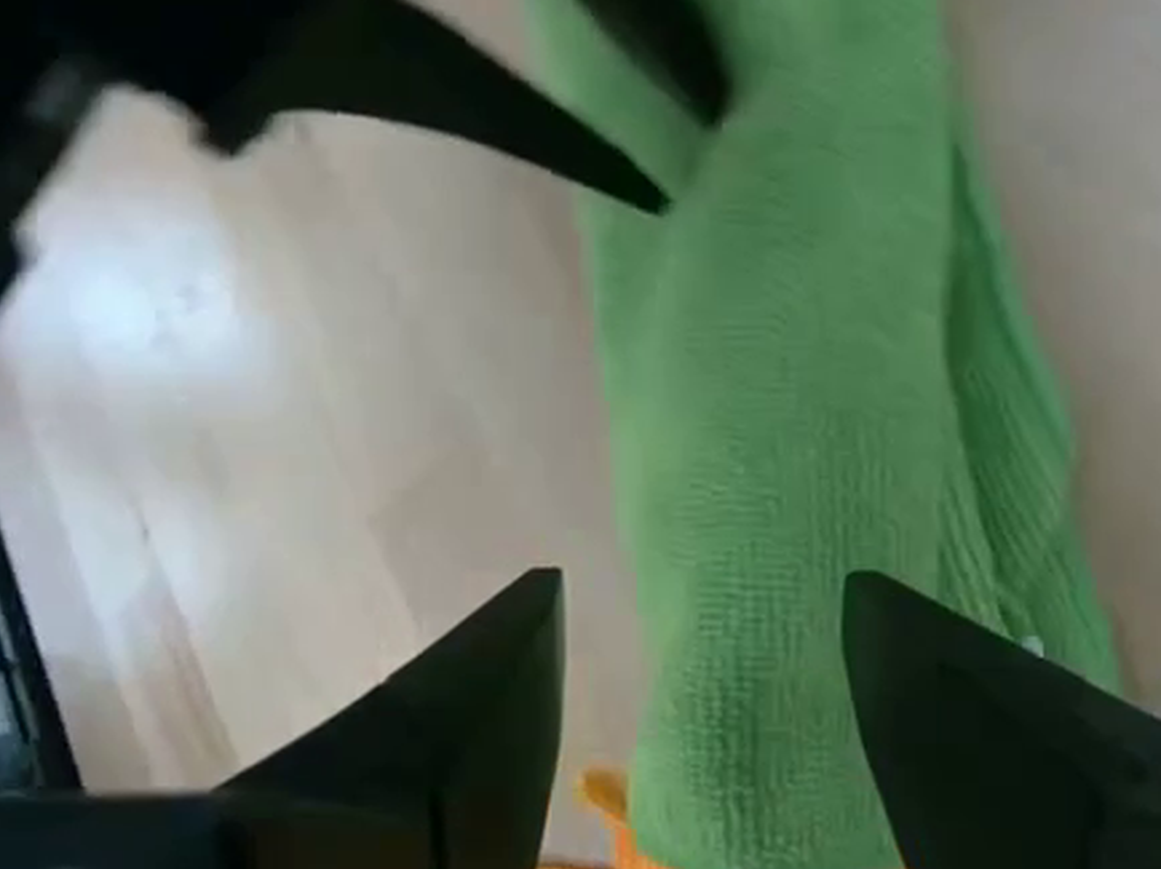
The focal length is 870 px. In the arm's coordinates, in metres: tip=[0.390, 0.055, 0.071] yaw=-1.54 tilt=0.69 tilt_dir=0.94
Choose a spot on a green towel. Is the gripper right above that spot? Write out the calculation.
Green towel: at (841, 429)
Going straight down, the gripper lands at: (820, 583)
Error right in the image ≈ 0.002 m
Error up in the image ≈ 0.025 m
Image right, in the arm's axes = (cos(yaw), sin(yaw)) = (cos(-1.54), sin(-1.54)) = (0.031, -1.000)
Image up, in the arm's axes = (-sin(yaw), cos(yaw)) = (1.000, 0.031)
Move = error right × image right + error up × image up = 0.002 × (0.031, -1.000) + 0.025 × (1.000, 0.031) = (0.025, -0.001) m
New position = tip + move = (0.390, 0.055) + (0.025, -0.001) = (0.415, 0.054) m
Distance to move = √(0.025² + (-0.001)²) = 0.025 m
Lined up (within 0.02 m)? 0.025 ≥ 0.02, so no
